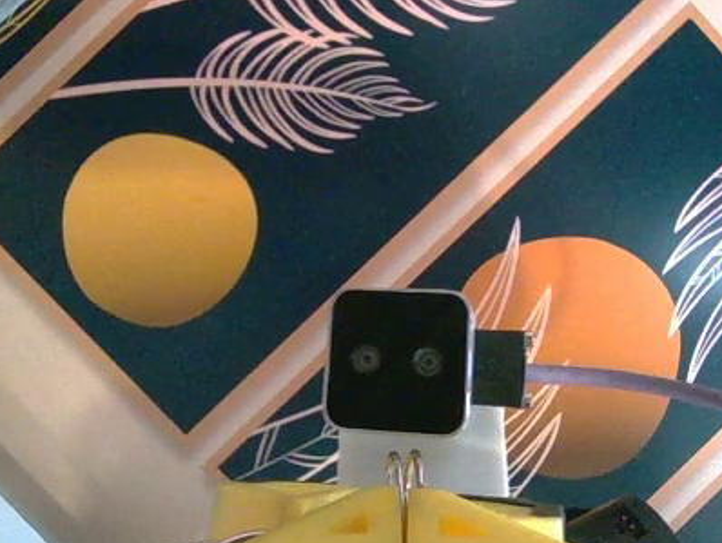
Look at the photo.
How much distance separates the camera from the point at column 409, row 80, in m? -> 0.659
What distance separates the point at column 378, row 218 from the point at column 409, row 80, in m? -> 0.130
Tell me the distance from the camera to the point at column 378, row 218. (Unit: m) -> 0.666
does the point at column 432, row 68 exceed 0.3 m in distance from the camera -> Yes.
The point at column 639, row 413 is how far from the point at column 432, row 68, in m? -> 0.380
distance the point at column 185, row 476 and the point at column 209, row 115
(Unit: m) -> 0.335
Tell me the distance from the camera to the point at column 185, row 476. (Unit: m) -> 0.677
